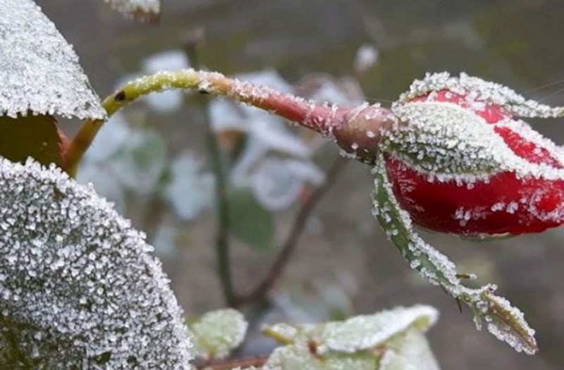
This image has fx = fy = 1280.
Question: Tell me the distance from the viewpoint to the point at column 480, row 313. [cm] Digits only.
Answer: 18.0

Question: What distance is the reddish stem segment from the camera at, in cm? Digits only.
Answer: 18.6

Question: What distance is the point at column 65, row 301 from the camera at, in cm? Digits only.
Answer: 16.8

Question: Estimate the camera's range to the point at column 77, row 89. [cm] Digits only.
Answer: 17.2

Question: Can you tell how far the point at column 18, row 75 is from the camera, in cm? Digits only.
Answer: 16.9

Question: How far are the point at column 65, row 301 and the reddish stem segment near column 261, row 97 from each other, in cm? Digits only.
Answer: 4.2

